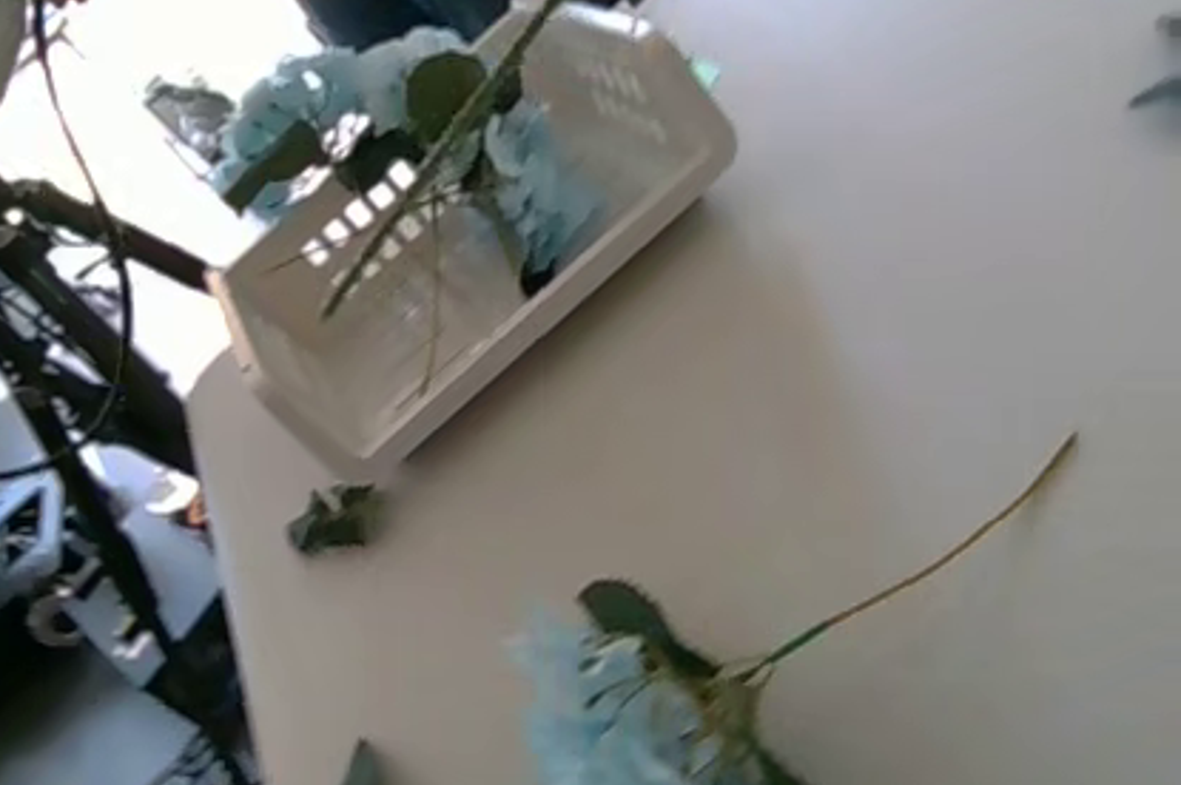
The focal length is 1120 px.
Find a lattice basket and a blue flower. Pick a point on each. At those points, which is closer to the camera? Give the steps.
Lattice basket: pixel (439, 317), depth ≈ 88.9 cm
Blue flower: pixel (627, 757), depth ≈ 43.9 cm
Depths: 43.9 < 88.9
Closer to the camera: blue flower
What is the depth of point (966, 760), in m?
0.43
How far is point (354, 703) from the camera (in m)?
0.66
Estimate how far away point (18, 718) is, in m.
2.41
